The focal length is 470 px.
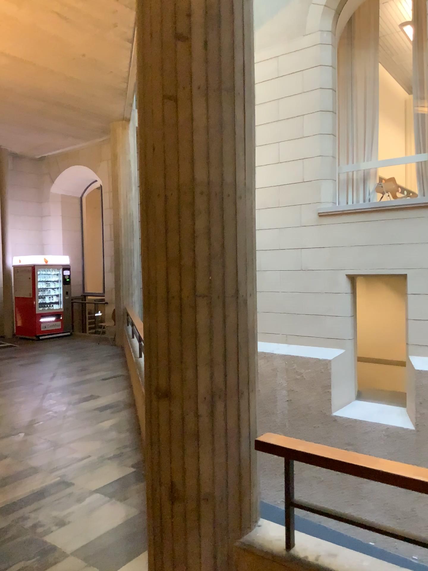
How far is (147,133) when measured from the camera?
2.05 meters

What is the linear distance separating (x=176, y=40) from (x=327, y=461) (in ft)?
5.92

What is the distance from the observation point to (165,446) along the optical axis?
6.77 ft

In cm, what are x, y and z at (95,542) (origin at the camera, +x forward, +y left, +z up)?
(287, 71, -159)

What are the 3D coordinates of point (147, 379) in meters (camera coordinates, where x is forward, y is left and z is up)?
(2.10, 0.29, -0.44)

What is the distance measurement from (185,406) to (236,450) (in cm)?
32

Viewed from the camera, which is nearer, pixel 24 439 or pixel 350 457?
pixel 350 457

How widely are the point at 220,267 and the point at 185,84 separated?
773mm

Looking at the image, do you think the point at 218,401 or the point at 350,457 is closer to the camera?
the point at 350,457

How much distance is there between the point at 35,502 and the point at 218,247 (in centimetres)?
253

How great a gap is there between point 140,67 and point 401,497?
6.57ft

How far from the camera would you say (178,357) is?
6.61 ft

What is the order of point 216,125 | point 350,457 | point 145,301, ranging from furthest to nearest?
point 145,301, point 216,125, point 350,457

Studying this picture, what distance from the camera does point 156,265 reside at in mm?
2049

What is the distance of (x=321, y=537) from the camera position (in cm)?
204

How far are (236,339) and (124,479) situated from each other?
88.5 inches

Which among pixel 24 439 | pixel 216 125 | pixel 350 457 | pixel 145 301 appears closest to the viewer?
pixel 350 457

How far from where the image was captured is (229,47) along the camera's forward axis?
201cm

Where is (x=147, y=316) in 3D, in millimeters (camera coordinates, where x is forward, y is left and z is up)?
(2107, 294, -167)

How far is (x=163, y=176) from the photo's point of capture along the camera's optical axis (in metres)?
2.02

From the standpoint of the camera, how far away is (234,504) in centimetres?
209

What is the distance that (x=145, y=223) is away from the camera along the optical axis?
2088mm
